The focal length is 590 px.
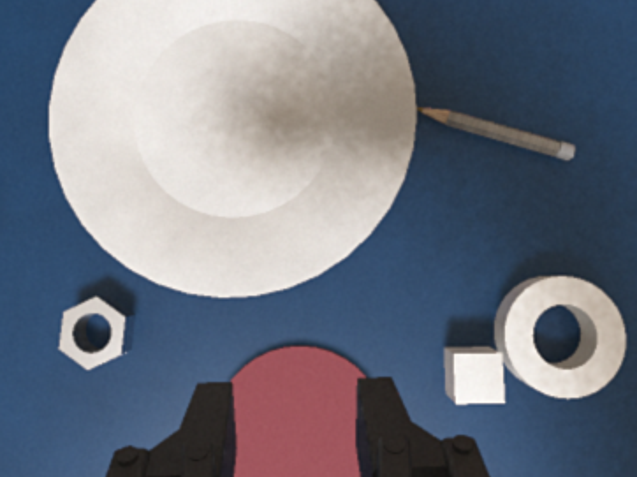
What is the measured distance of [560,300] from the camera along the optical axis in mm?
299

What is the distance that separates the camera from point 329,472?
31.1cm

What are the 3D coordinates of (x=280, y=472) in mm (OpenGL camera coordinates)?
(-20, -120, -311)

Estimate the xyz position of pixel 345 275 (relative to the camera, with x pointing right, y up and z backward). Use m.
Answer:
(0.015, -0.020, -0.320)

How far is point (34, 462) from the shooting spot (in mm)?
317

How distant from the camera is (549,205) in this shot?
0.321 m

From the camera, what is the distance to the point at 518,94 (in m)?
0.325

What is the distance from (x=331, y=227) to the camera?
12.16 inches

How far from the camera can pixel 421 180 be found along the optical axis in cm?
32.3

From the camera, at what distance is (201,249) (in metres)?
0.311

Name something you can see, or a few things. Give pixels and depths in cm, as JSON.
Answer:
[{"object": "plate", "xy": [233, 117], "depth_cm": 32.2}, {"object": "pencil", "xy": [502, 132], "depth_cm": 31.5}, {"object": "nut", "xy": [78, 331], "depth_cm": 31.1}, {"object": "coaster", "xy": [296, 439], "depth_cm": 31.2}, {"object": "cube", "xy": [474, 375], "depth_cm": 29.3}]
